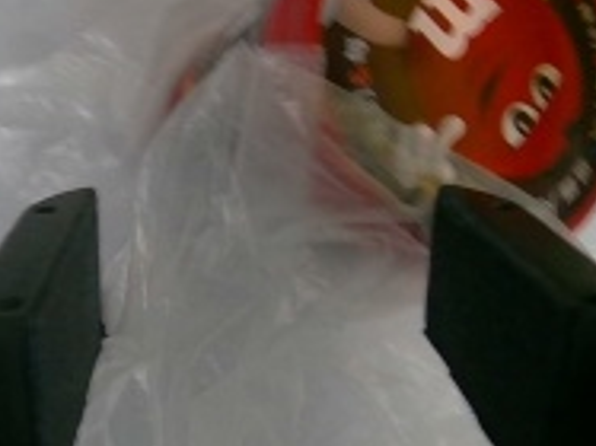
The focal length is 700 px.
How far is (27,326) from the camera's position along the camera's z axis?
63 mm

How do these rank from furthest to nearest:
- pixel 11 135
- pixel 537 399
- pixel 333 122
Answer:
pixel 11 135 → pixel 333 122 → pixel 537 399

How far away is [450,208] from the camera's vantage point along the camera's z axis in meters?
0.098

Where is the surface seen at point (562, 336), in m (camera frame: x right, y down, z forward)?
(0.025, 0.011, 0.071)

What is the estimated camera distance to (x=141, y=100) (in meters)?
0.162

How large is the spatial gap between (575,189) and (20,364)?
0.094 meters

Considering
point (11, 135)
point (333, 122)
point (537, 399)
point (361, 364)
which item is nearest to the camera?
point (537, 399)

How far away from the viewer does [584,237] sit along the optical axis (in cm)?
22.9

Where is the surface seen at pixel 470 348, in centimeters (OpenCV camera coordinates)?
(2.0, 1.5, 8.8)

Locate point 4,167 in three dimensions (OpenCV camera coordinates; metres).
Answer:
(-0.066, -0.012, 0.148)

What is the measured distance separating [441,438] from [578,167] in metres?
0.102

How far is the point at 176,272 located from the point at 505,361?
0.318ft

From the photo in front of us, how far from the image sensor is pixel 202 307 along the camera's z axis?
0.165 metres

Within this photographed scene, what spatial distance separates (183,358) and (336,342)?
41 mm

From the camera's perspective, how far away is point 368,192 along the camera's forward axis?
105 millimetres

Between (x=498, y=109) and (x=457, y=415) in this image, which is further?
(x=457, y=415)

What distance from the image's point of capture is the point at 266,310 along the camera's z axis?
172 millimetres

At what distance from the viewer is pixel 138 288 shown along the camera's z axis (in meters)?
0.160

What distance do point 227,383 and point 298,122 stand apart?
85 millimetres

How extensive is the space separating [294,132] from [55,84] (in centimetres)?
7.5

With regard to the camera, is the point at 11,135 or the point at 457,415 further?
the point at 457,415

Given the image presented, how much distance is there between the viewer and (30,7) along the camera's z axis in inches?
5.97

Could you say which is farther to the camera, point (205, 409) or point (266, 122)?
point (205, 409)
